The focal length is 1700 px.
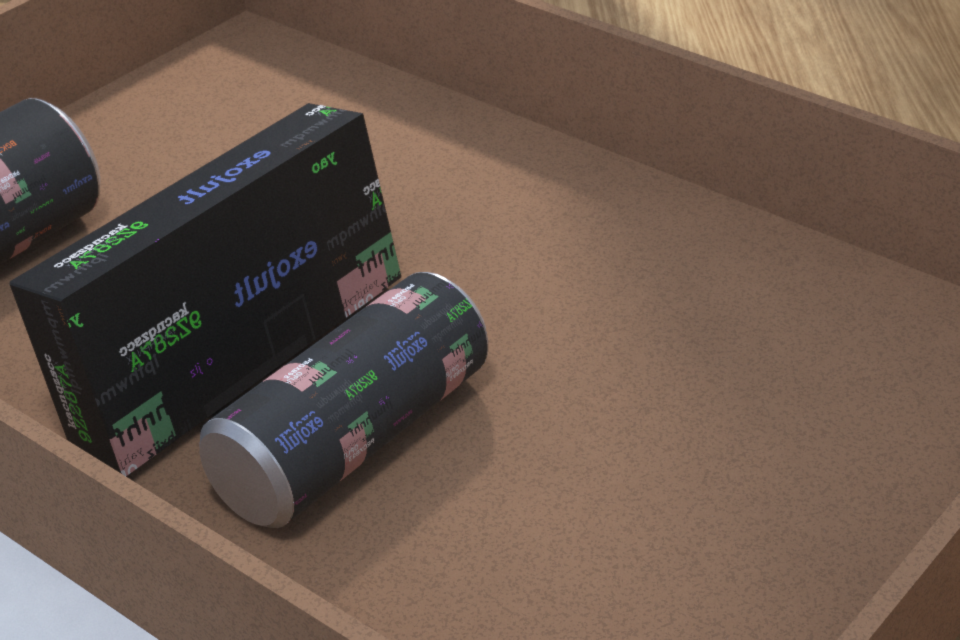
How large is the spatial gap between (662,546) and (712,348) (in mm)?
132

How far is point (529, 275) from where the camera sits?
2.763ft

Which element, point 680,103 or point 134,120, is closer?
point 680,103

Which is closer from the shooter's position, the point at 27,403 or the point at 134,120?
the point at 27,403

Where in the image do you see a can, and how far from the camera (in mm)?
[342, 399], 699 mm

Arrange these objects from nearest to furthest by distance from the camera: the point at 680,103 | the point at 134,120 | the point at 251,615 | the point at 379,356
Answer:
the point at 251,615 < the point at 379,356 < the point at 680,103 < the point at 134,120

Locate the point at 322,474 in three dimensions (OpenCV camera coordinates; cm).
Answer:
(-6.4, 6.3, 69.1)

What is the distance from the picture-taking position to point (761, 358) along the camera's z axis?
2.576 ft

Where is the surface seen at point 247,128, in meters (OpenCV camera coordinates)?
(-0.132, -0.109, 0.962)

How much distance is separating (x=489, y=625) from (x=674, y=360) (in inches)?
7.18

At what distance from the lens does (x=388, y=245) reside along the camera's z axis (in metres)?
0.820

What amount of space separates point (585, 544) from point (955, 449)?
0.559ft

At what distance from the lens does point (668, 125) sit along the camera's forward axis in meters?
0.894

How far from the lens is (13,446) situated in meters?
0.661

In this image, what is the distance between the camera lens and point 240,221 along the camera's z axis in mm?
744

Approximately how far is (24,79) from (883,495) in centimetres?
53.4

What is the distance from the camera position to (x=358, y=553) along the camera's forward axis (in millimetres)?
694

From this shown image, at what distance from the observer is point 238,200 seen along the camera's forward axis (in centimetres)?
74.0
